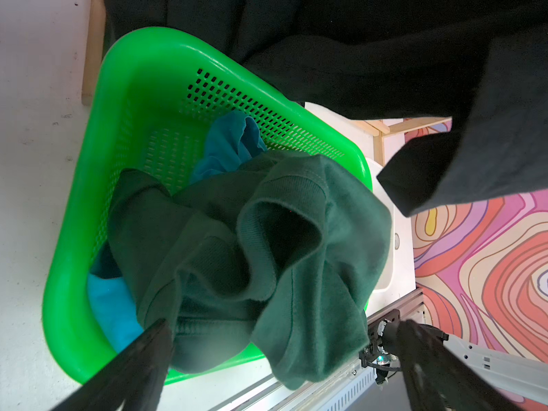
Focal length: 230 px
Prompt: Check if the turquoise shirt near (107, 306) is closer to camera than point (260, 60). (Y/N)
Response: Y

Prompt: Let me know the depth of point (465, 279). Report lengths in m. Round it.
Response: 0.67m

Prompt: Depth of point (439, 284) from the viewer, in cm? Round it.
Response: 73cm

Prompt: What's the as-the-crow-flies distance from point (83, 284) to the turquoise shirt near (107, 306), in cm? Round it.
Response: 2cm

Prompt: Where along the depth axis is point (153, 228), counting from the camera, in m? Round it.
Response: 0.17m

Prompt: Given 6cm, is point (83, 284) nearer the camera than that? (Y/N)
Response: N

